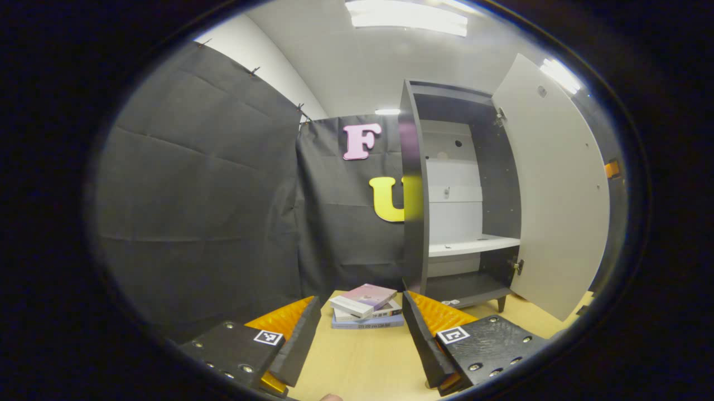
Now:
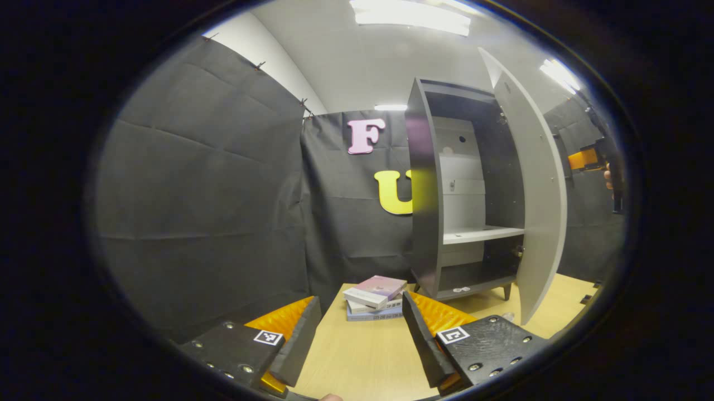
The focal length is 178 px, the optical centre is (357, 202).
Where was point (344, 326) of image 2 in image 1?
[330, 333]
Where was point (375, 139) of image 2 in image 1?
[370, 144]
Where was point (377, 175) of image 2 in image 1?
[372, 181]
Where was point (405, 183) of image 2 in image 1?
[400, 190]
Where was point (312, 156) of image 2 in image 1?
[307, 162]
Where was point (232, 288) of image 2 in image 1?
[224, 291]
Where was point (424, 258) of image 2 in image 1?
[414, 267]
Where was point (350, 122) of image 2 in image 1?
[346, 127]
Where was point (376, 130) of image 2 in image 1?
[372, 135]
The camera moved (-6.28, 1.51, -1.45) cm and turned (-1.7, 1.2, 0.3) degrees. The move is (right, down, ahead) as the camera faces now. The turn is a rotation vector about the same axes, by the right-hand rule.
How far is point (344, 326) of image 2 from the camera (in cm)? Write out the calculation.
Same point in image 1: (330, 333)
Lens distortion: too large to triangulate
Depth by eye ≈ 49.2 cm
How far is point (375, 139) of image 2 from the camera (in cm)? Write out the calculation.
Same point in image 1: (370, 144)
Lens distortion: too large to triangulate
Depth by eye ≈ 128.5 cm
